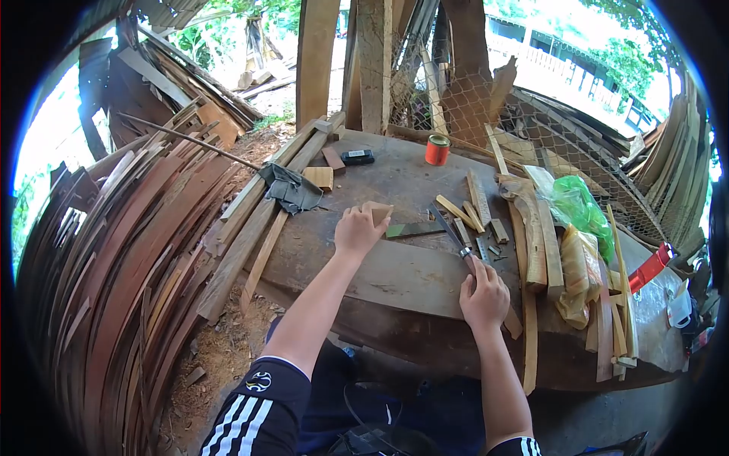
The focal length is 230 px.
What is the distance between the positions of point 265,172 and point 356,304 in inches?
19.38

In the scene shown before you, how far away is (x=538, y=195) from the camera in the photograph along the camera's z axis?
2.185ft

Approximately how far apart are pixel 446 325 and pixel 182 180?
6.128 feet

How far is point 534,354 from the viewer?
35.6cm

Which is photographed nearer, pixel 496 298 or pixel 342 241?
pixel 496 298

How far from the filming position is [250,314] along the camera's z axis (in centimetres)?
117.8

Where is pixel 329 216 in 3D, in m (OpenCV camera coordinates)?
(-0.104, -0.049, 0.611)

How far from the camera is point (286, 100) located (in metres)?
3.058

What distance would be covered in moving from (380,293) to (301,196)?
34.7cm

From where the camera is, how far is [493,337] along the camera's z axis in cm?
35.7

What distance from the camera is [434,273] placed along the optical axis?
1.577 feet

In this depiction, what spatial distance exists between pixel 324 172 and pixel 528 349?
0.703m

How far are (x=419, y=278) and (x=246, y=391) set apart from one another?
383 millimetres

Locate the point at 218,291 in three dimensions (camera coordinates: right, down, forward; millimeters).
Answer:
(-331, 123, 427)

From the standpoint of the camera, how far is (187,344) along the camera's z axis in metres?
0.983

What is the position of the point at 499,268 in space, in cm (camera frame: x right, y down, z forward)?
(32.3, 8.2, 51.0)

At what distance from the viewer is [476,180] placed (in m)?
0.650

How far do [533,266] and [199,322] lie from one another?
1589 millimetres

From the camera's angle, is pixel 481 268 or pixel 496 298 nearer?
pixel 496 298

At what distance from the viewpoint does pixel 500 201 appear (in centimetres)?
65.5

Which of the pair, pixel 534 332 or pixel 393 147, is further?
pixel 393 147

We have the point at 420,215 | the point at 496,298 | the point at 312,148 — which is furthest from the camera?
the point at 312,148

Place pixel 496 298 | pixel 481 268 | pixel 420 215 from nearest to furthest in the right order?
pixel 496 298 < pixel 481 268 < pixel 420 215
